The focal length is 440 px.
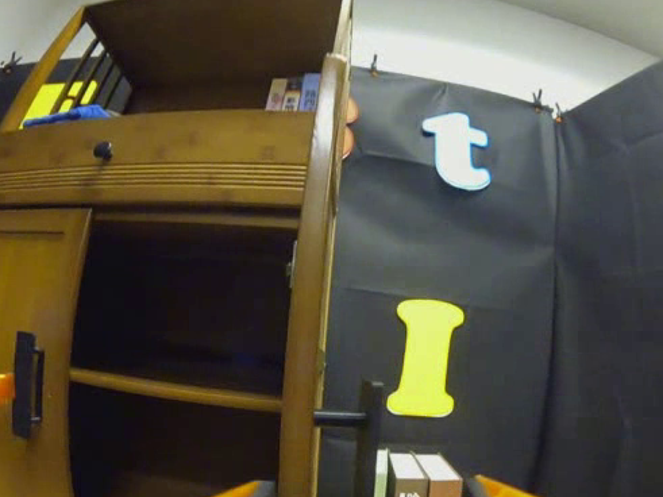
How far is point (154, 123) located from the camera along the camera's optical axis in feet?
1.745

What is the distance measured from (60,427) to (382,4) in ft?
7.242

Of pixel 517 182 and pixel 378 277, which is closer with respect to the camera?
pixel 378 277

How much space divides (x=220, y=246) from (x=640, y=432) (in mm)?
899

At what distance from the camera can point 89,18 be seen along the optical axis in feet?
2.468

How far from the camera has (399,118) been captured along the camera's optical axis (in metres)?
1.174

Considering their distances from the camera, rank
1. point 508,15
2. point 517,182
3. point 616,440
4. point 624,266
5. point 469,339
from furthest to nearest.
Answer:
point 508,15, point 517,182, point 469,339, point 624,266, point 616,440

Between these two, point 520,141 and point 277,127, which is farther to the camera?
point 520,141

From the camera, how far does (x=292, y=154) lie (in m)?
0.498

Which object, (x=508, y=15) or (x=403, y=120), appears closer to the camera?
(x=403, y=120)

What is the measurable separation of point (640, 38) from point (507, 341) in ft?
7.690

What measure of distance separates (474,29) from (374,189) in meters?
1.393

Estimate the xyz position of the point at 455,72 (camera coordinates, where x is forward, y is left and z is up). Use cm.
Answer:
(136.6, -42.1, 71.4)

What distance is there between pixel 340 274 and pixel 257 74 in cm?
60.4

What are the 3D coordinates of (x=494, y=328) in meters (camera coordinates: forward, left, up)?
(1.021, -0.414, -0.227)

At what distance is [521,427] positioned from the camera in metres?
0.946

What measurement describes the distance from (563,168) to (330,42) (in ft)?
2.590

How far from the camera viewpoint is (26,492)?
15.19 inches

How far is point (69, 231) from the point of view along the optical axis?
1.579 feet

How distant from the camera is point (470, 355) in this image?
1003mm

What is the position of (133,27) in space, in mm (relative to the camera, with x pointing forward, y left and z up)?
(813, 470, 593)

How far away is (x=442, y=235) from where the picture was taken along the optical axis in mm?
1080

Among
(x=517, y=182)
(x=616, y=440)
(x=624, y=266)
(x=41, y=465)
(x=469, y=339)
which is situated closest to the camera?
(x=41, y=465)
